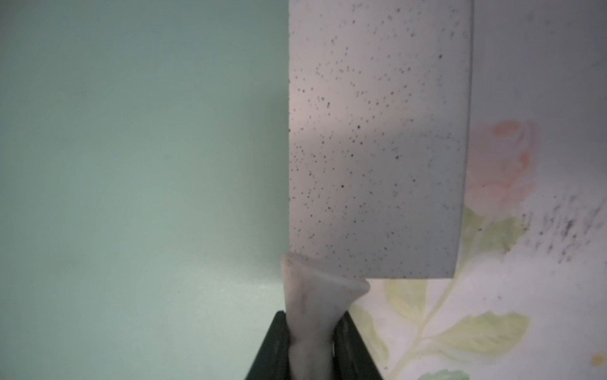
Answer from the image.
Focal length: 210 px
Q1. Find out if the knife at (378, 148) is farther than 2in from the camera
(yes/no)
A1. Yes

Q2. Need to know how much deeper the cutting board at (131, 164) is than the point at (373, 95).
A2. Around 1.7in

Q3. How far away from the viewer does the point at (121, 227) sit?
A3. Around 5.1in

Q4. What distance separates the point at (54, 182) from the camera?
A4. Around 5.1in

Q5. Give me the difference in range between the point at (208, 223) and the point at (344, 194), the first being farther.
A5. Around 1.7in

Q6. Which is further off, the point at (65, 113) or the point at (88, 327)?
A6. The point at (88, 327)

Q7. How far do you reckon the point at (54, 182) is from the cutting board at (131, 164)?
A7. Around 2.0in

